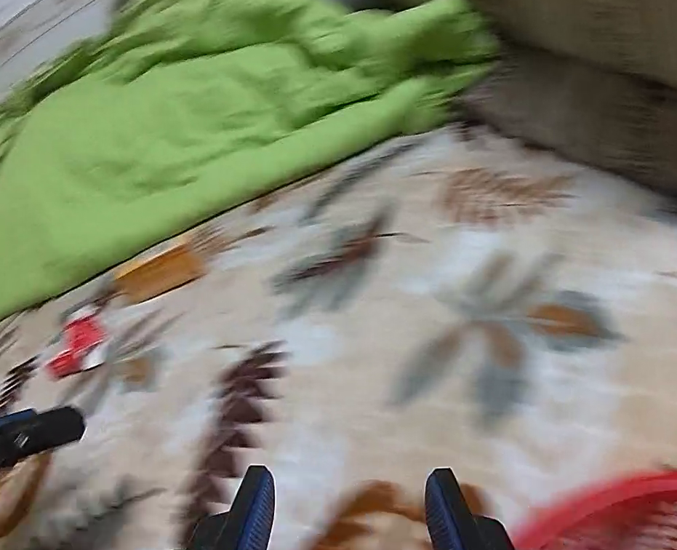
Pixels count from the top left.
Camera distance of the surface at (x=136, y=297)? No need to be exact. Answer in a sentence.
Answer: From the lens, the surface at (x=136, y=297) is about 0.48 m away.
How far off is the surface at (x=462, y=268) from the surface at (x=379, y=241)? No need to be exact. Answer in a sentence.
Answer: distance from the surface at (x=379, y=241) to the surface at (x=462, y=268) is roughly 0.10 m
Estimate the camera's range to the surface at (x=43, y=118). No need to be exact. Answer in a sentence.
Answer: The surface at (x=43, y=118) is at a depth of 0.70 m.
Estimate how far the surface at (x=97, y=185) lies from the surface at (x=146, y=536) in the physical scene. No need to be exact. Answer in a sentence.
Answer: Taking depth into account, the surface at (x=146, y=536) and the surface at (x=97, y=185) are 0.61 m apart.
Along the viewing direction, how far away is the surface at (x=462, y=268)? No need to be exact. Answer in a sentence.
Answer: The photo places the surface at (x=462, y=268) at a depth of 0.35 m.
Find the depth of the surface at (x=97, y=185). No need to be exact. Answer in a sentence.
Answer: The surface at (x=97, y=185) lies at roughly 0.66 m from the camera.
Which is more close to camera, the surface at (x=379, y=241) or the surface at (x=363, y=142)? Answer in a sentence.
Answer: The surface at (x=379, y=241) and the surface at (x=363, y=142) differ in depth, and the closer of them is the surface at (x=379, y=241).
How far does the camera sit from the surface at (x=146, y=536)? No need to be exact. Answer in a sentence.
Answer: Measured from the camera, the surface at (x=146, y=536) is 0.23 m away.
